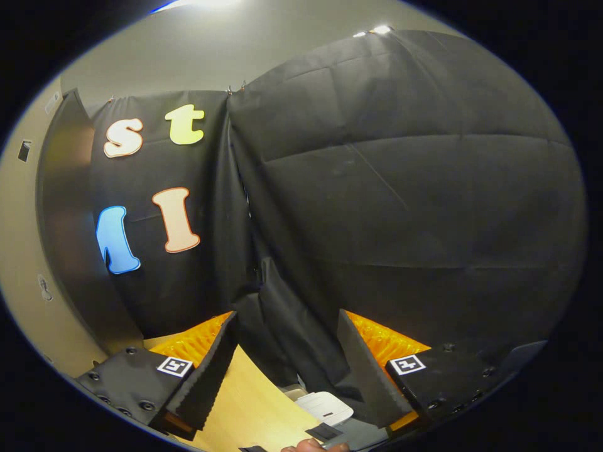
### Which one is more in the foreground, the surface at [194, 287] or the surface at [394, 232]? Tell me briefly.
The surface at [394, 232] is nearer.

### I want to know how far the surface at [240, 371] is from the camera. Round it. Tell me briefly.
About 44 cm from the camera.

### Do you think the surface at [235, 370] or the surface at [227, 126] is closer to the camera? Tell me briefly.
Should be the surface at [235, 370].

### Give me the depth of the surface at [357, 99]. Round it. Tell me briefly.
Close to 47 cm.

### Find out if the surface at [387, 312] is farther than 20 cm from the camera
Answer yes or no.
yes

